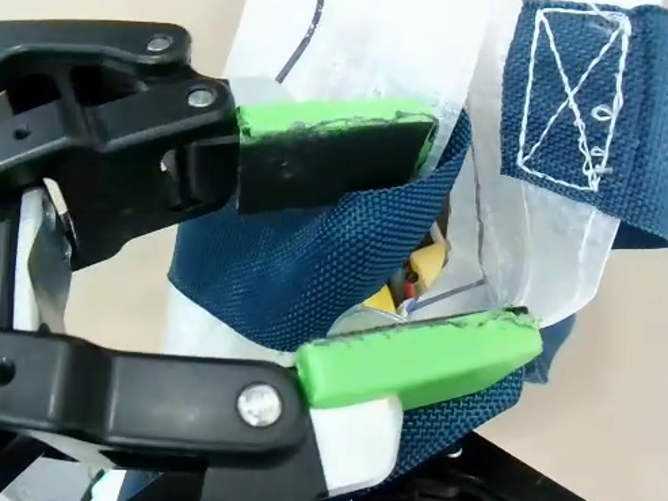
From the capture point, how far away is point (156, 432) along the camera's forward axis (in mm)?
63

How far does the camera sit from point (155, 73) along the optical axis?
9.2 centimetres

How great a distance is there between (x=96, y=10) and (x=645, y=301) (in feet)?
1.735

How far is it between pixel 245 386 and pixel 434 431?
0.138 ft

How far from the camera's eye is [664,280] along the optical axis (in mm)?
312

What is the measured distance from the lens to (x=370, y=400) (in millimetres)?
76

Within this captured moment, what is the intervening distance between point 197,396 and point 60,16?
48.0 centimetres

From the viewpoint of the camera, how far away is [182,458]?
0.064 metres

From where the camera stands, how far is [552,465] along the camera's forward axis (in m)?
0.359

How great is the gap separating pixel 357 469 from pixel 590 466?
386 mm

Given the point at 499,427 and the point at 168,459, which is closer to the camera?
the point at 168,459

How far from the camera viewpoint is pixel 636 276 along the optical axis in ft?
1.042

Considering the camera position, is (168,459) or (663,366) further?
(663,366)

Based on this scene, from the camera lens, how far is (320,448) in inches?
2.76

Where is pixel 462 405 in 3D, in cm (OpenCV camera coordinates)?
(2.6, 3.1, 9.3)

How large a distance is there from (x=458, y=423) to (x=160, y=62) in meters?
0.095

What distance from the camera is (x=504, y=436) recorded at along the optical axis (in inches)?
14.34

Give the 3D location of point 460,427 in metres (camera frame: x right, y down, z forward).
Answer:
(0.026, 0.035, 0.092)

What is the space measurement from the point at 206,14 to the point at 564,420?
0.438 meters

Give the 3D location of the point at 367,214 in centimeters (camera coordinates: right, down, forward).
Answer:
(0.8, -0.8, 11.1)
